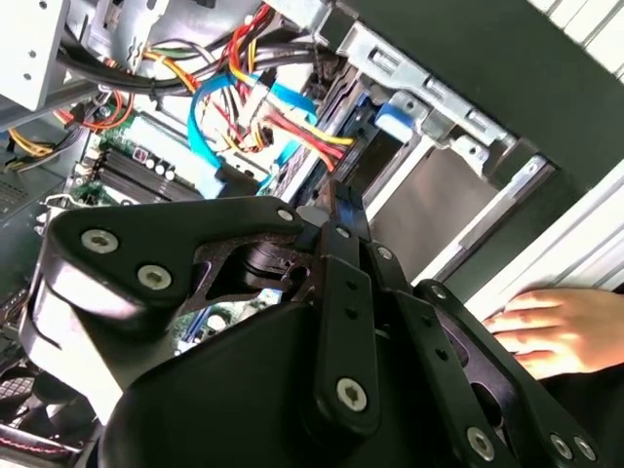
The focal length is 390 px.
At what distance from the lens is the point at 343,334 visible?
77 mm

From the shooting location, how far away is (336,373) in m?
0.067

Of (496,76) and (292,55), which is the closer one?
(496,76)

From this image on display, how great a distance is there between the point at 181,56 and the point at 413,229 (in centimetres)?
21.5

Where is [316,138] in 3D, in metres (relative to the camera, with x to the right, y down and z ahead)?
(0.003, -0.042, 0.175)

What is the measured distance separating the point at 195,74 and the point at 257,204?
19.2 centimetres

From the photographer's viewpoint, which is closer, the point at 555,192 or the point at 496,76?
the point at 496,76

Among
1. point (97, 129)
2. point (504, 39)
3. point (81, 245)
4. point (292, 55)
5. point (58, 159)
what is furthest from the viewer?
point (58, 159)

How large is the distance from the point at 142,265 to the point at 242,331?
0.075 ft

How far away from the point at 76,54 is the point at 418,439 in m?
0.255

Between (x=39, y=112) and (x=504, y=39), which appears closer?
(x=504, y=39)

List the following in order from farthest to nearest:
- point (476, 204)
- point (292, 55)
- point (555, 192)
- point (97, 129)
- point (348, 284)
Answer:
point (97, 129)
point (292, 55)
point (476, 204)
point (555, 192)
point (348, 284)

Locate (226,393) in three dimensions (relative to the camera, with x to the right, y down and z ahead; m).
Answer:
(-0.014, 0.026, 0.063)

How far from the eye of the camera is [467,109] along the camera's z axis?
155 mm

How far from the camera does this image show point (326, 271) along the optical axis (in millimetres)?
95

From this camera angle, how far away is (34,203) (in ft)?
1.056

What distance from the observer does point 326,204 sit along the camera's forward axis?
0.149 metres

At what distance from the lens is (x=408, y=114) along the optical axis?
169 mm

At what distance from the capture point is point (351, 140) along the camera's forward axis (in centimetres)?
17.3

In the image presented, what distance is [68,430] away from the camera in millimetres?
328

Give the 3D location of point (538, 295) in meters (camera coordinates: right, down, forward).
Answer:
(0.236, 0.066, 0.396)

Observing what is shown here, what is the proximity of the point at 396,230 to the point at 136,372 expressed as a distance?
0.263m

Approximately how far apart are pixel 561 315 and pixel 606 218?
0.340ft
